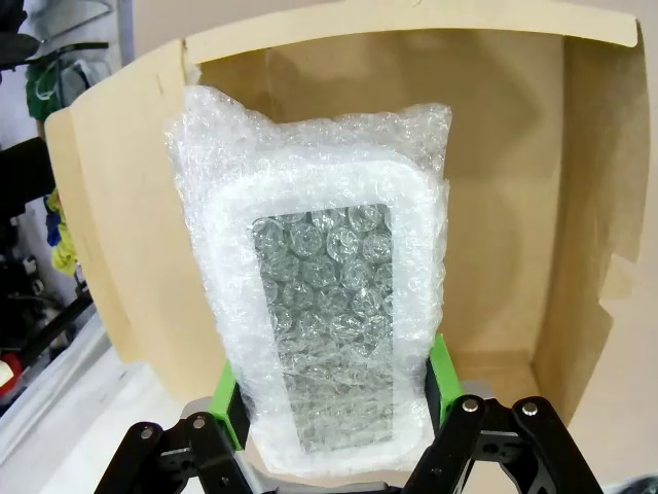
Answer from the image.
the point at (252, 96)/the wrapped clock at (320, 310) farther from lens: point at (252, 96)
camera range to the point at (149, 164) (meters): 0.164
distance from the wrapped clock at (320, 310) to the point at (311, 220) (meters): 0.029
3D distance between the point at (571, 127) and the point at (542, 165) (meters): 0.030
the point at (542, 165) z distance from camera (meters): 0.196
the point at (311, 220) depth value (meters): 0.102
